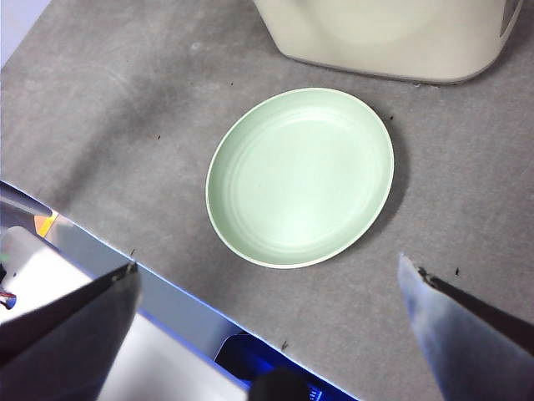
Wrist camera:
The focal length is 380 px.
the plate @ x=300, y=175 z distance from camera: 39.3 cm.
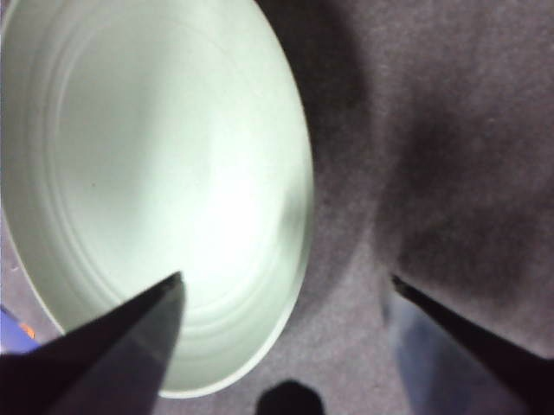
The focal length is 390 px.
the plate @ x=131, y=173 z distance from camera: 19.6 cm.
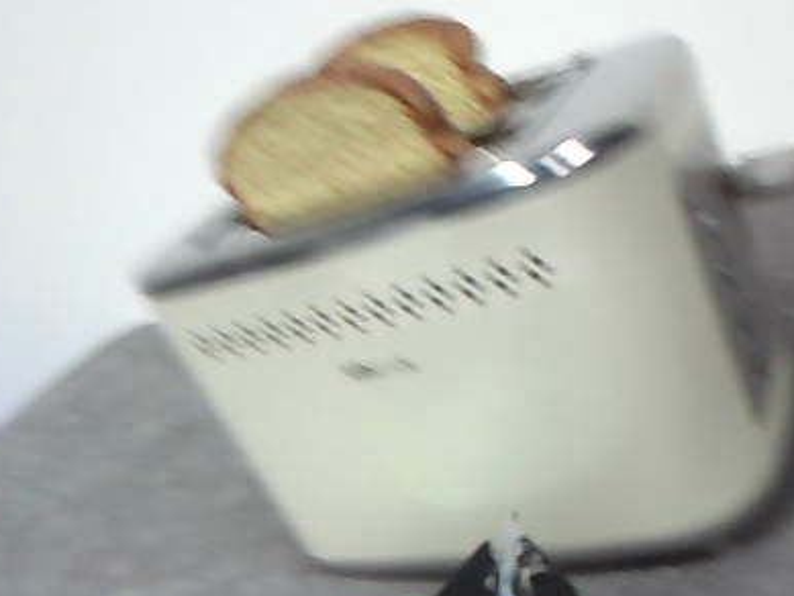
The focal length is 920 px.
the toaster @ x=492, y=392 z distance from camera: 35.1 cm.
